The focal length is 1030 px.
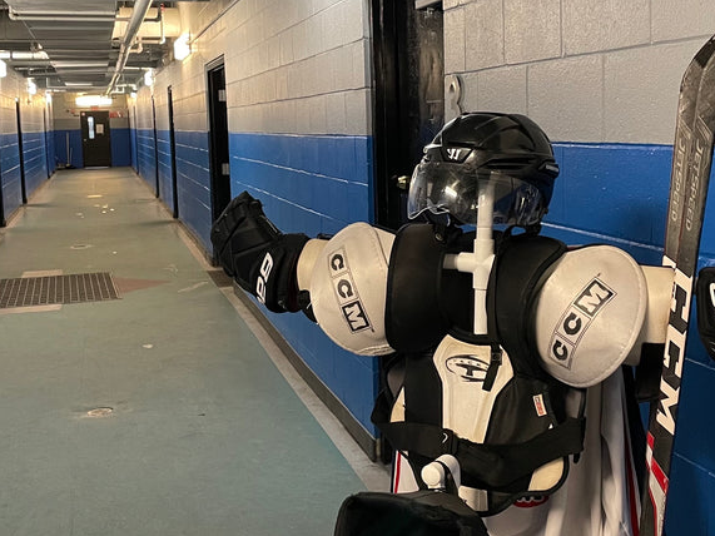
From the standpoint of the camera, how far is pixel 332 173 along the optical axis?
4676 mm

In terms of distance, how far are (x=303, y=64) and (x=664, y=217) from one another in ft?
11.3

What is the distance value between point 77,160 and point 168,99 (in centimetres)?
1925

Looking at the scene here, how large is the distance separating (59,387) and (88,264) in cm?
484

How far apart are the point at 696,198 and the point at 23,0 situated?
6.69m

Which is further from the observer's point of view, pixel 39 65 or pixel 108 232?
pixel 39 65

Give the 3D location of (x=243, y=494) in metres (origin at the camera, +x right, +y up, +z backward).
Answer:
(-0.43, -0.85, -3.82)

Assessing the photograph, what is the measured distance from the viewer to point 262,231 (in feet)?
6.84

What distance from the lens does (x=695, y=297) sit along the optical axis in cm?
150

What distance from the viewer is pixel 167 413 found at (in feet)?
16.0

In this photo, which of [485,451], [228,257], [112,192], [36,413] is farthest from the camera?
[112,192]

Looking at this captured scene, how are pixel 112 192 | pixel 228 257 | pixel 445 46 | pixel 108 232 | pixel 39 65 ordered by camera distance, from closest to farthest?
pixel 228 257
pixel 445 46
pixel 108 232
pixel 39 65
pixel 112 192

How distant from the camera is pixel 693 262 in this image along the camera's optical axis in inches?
58.8

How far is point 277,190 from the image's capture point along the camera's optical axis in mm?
6196

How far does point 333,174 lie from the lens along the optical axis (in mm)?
4652

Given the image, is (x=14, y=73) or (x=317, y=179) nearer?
(x=317, y=179)

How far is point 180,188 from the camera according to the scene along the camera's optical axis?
1358 centimetres

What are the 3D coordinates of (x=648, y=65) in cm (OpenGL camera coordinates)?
(57, 40, -202)

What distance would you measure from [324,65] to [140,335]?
2710 mm

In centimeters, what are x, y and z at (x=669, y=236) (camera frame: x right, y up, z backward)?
(48, 5, -157)

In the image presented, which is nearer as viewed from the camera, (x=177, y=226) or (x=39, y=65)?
(x=177, y=226)

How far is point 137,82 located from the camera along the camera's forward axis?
22.4m

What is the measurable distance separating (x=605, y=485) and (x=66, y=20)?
7862 millimetres
